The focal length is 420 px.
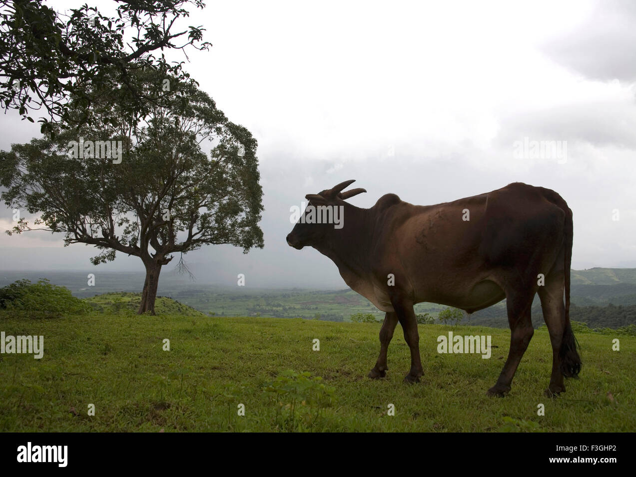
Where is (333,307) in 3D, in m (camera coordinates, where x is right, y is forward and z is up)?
(1.11, 29.13, -4.80)

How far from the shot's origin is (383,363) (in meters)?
6.94

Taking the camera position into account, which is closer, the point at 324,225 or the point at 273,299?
the point at 324,225

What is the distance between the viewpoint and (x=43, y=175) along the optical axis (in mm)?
17108

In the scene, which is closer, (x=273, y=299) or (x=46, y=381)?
(x=46, y=381)

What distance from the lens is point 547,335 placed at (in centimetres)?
1279

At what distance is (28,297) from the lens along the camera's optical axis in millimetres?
13597

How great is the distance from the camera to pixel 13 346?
26.7 ft

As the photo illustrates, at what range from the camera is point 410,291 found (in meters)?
6.50

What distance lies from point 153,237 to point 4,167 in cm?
644

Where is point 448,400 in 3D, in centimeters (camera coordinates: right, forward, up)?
(171, 549, -212)

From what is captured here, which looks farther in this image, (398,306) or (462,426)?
(398,306)

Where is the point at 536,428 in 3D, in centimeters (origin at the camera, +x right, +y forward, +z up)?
(202, 387, -175)

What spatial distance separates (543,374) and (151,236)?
17184 mm

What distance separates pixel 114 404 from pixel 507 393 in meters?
5.01

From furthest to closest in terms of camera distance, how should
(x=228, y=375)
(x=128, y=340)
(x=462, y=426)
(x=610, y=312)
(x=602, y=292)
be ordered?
1. (x=602, y=292)
2. (x=610, y=312)
3. (x=128, y=340)
4. (x=228, y=375)
5. (x=462, y=426)

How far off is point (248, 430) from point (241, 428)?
93mm

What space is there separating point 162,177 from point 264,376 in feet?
42.8

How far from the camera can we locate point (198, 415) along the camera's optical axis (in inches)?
181

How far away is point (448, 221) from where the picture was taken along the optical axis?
6.27 metres

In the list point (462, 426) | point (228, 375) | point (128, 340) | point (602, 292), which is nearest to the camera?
point (462, 426)

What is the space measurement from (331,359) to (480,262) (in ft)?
11.7

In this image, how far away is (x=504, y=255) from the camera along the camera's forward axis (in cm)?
566
